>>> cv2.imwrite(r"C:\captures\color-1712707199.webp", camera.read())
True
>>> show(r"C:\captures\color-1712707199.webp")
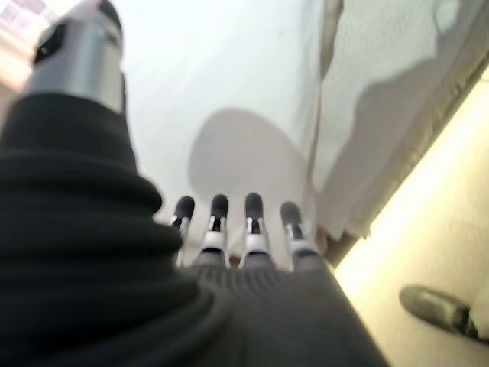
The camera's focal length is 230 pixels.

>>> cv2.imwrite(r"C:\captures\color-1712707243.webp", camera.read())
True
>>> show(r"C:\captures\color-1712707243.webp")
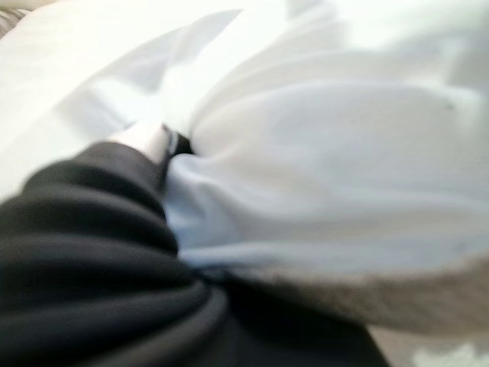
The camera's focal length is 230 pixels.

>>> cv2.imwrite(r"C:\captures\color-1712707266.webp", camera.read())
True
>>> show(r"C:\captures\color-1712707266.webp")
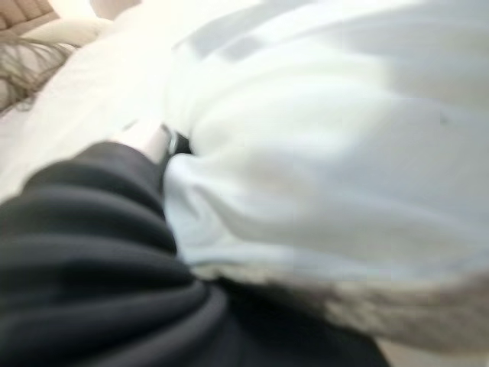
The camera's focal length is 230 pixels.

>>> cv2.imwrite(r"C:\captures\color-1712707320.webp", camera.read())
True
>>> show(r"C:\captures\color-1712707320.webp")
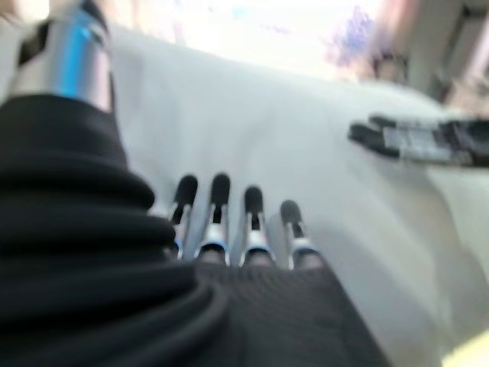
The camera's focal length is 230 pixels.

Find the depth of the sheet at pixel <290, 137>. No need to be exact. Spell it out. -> Twenty centimetres.
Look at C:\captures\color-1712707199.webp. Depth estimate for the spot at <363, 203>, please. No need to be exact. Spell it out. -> Thirty-eight centimetres.
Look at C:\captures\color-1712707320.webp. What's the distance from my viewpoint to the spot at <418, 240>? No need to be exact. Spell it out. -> Seventeen centimetres.
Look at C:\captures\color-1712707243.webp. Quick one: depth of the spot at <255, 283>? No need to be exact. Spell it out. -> Seven centimetres.
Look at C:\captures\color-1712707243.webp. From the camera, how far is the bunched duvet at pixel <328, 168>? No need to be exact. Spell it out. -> Eight centimetres.
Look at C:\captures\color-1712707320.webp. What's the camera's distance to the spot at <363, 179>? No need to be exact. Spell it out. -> Twenty centimetres.
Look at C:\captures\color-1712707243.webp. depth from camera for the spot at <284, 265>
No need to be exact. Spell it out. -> Seven centimetres.
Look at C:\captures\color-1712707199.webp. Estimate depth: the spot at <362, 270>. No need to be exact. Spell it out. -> Fifty-three centimetres.
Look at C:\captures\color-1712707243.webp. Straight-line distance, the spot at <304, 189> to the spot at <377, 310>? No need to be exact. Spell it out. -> Four centimetres.
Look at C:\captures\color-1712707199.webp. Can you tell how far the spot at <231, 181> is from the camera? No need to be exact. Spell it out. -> Thirty-four centimetres.
